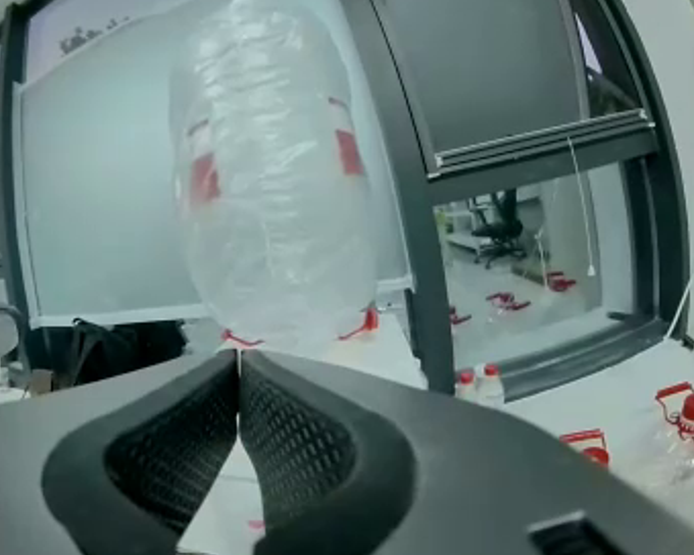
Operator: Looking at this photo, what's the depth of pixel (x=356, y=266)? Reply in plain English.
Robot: The camera is separated from pixel (x=356, y=266) by 374 mm.
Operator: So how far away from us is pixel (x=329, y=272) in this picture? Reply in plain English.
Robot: Along the camera's viewing axis, pixel (x=329, y=272) is 343 mm out.
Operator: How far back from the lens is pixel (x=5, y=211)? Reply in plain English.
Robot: The estimated depth of pixel (x=5, y=211) from the camera is 892 mm.
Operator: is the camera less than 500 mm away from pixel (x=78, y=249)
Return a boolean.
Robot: false
